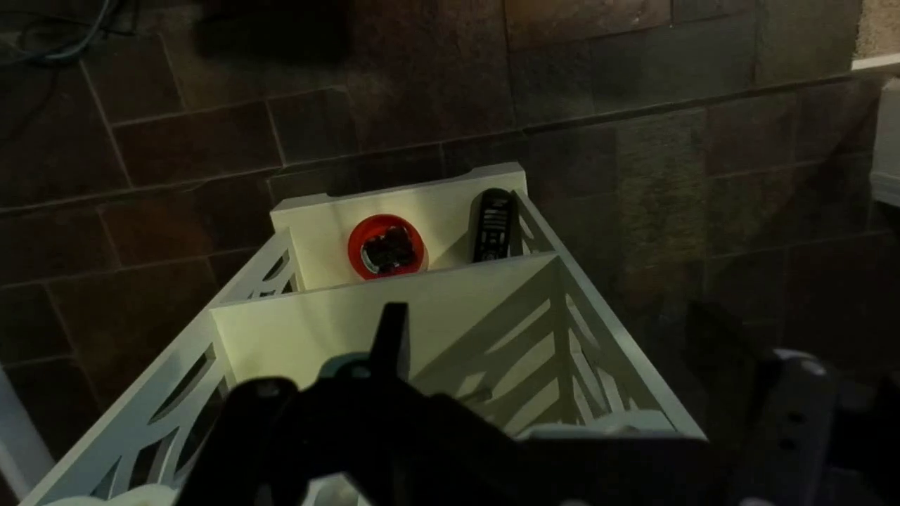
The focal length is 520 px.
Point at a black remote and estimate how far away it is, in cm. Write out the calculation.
Position in the image: (498, 216)
Endpoints: (476, 224), (511, 228)
Apparent size = √((511 − 476)² + (228 − 224)²) = 35 px
True size ≈ 5.6 cm
Depth = focal length × true size / apparent size = 520 × 5.6 / 35 = 83.2 cm
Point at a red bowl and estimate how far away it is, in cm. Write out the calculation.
Position in the image: (376, 223)
Endpoints: (347, 251), (421, 239)
Apparent size = √((421 − 347)² + (251 − 239)²) = 75 px
True size ≈ 11.7 cm
Depth = focal length × true size / apparent size = 520 × 11.7 / 75 = 81.1 cm
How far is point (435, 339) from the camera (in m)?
0.566
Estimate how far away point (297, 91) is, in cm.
94.8
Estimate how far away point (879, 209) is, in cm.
96.4
